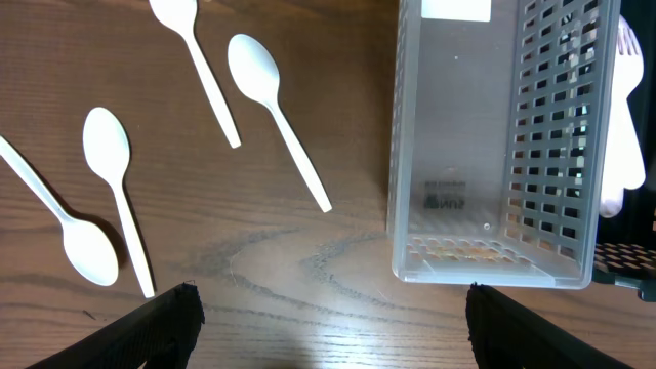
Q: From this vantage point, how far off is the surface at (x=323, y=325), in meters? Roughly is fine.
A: Somewhere near 0.30 m.
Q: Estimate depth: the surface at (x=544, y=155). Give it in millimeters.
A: I'd estimate 249 mm.
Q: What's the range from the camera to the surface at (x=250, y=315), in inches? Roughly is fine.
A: Approximately 12 in.
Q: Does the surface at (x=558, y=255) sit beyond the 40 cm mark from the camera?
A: Nope
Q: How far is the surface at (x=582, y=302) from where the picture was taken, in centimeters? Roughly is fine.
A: I'd say 31 cm.
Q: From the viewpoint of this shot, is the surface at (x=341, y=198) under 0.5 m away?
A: Yep
